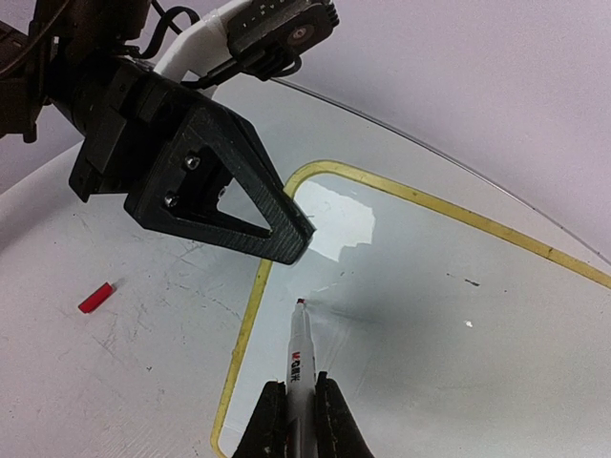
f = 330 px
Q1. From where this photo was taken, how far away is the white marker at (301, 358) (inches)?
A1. 4.0 inches

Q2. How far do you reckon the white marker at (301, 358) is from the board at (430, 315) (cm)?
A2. 6.8 centimetres

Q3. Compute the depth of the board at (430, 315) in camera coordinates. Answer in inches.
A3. 5.4 inches

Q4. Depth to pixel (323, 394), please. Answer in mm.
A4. 80 millimetres

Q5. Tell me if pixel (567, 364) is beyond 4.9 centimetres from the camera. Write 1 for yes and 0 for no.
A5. 1

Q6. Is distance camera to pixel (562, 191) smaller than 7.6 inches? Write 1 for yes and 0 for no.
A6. 0

